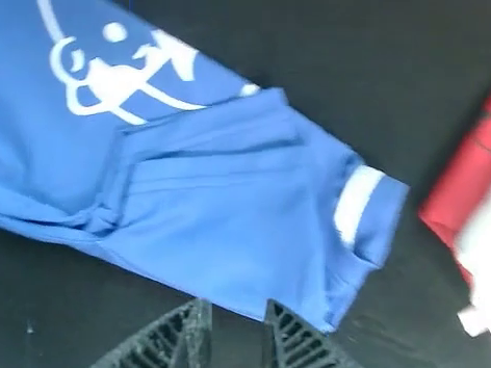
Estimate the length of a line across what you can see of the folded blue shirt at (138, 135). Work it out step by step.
True size ~ 13.8 cm
Edge pixels: (95, 256), (174, 37)
Size in the image = sqrt((174 - 95)**2 + (256 - 37)**2) = 233 px
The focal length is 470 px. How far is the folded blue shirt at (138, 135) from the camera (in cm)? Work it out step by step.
Distance from the camera = focal length * true size / size in the image = 470 * 13.8 / 233 = 27.8 cm
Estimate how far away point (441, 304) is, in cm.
30.1
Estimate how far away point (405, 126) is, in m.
0.294
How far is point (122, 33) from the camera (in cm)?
27.7
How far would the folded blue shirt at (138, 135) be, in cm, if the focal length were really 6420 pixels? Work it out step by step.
Distance from the camera = focal length * true size / size in the image = 6420 * 13.8 / 233 = 380.2 cm
